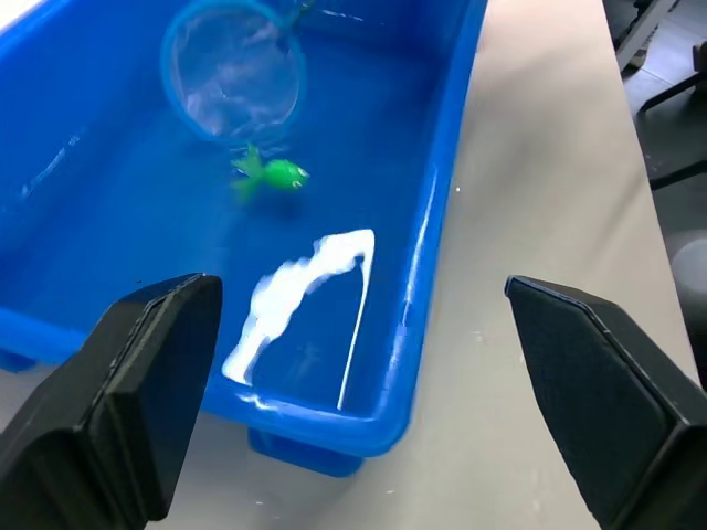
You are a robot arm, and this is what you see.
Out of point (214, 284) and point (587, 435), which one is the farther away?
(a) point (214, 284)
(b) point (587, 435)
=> (a)
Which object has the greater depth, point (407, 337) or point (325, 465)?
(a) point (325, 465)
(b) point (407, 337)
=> (a)
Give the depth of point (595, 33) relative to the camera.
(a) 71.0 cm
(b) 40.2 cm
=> (b)
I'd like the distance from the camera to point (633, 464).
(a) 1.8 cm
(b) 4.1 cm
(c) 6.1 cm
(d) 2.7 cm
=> (c)
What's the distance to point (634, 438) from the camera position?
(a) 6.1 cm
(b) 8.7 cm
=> (a)
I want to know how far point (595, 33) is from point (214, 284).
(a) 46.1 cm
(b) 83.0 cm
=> (a)
